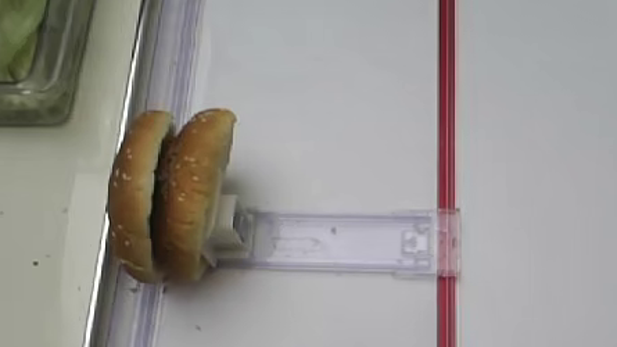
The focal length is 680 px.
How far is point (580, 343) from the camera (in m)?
0.353
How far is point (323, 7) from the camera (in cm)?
43.2
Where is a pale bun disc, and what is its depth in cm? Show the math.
Pixel: (131, 185)
Edge pixels: (131, 275), (144, 113)
Size in the image = √((144 − 131)² + (275 − 113)²) = 163 px
True size ≈ 7.5 cm
Distance from the camera = focal length × true size ÷ size in the image = 680 × 7.5 ÷ 163 = 31.3 cm
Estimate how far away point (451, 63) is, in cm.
41.2
